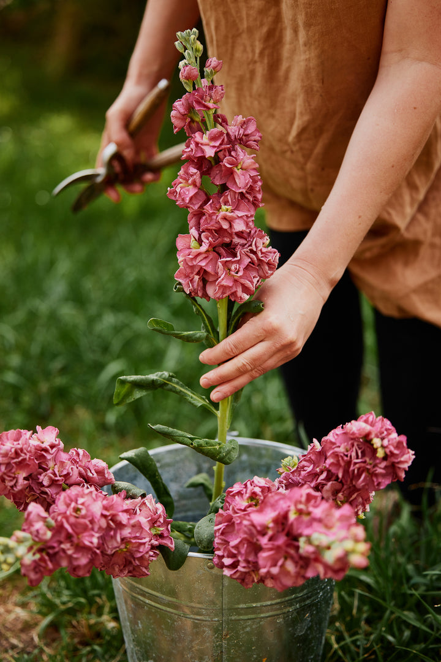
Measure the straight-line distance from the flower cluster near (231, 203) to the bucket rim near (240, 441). 0.347 m
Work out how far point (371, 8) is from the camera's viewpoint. 0.931 m
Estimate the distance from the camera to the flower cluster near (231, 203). 0.848 m
